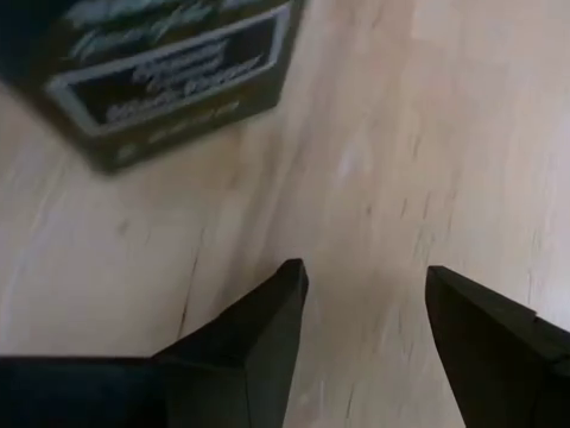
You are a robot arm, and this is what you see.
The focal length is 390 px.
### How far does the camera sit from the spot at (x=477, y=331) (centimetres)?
7.1 cm

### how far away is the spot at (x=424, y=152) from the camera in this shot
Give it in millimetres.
125 mm

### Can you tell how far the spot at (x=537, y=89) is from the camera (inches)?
5.2 in

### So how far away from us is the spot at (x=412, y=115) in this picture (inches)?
5.0 in

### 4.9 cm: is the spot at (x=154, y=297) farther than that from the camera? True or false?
true

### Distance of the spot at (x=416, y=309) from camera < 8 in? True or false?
true

